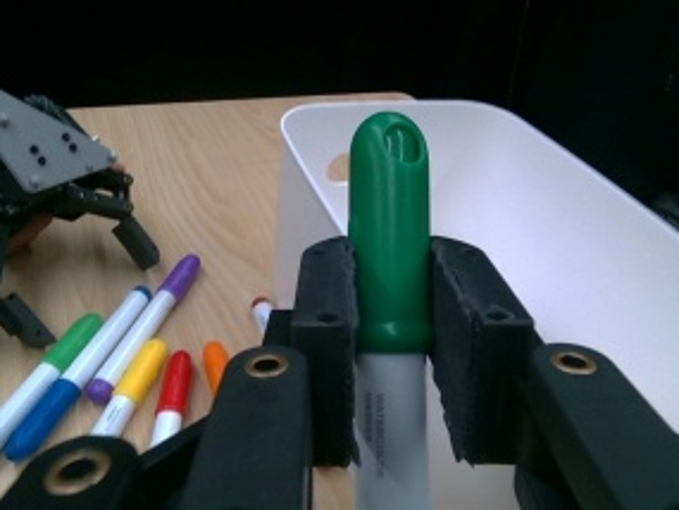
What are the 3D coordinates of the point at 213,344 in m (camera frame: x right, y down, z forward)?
(-0.082, 0.058, 0.339)

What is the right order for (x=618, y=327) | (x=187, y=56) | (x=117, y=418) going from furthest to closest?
(x=187, y=56) → (x=618, y=327) → (x=117, y=418)

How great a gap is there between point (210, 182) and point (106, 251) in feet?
0.431

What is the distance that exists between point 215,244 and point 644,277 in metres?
0.315

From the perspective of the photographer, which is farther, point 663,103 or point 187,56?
point 663,103

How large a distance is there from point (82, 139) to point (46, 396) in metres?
0.150

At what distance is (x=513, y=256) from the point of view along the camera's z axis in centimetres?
38.7

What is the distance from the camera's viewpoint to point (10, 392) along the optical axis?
0.308 meters

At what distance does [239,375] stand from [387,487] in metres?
0.047

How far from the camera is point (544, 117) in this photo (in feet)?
5.242

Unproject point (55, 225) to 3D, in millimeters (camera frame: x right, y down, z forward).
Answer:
(-231, -25, 424)

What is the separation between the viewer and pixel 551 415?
0.063 meters

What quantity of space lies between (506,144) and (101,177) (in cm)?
29.6

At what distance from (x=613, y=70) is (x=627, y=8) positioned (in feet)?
0.532

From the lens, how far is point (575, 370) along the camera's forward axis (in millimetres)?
68

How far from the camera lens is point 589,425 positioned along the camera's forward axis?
0.057 m

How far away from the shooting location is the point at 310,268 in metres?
0.093

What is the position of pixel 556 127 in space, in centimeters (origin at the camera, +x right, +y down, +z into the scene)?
(67.8, -39.9, 159.6)

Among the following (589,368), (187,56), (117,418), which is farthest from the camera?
(187,56)

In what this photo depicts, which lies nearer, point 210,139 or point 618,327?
point 618,327

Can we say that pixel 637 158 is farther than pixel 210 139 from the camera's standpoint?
Yes

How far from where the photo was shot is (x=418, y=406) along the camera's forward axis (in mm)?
100

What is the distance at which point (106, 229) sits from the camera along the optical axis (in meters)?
0.430
